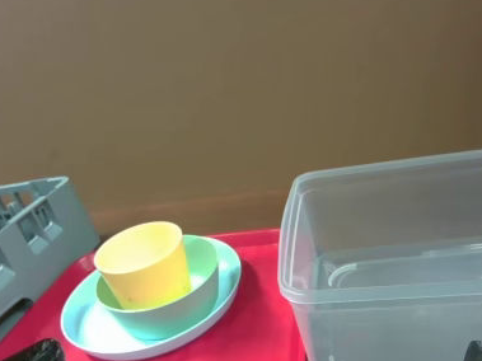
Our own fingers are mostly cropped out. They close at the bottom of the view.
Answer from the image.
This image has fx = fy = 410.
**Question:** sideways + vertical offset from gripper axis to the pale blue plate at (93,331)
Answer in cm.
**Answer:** 16.6 centimeters left and 20.2 centimeters down

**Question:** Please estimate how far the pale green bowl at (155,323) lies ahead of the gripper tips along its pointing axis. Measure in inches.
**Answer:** 7.9 inches

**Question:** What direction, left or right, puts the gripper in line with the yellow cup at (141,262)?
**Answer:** left

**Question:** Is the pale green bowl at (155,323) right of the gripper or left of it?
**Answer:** left

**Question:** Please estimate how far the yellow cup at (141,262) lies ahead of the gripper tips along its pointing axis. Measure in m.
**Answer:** 0.224 meters

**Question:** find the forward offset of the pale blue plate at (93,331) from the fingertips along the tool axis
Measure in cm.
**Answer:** 23.9 centimeters

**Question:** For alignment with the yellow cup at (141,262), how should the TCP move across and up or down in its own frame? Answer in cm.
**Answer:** 10.4 centimeters left and 11.4 centimeters down

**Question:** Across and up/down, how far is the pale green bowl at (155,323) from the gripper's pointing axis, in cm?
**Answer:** 9.1 centimeters left and 16.0 centimeters down

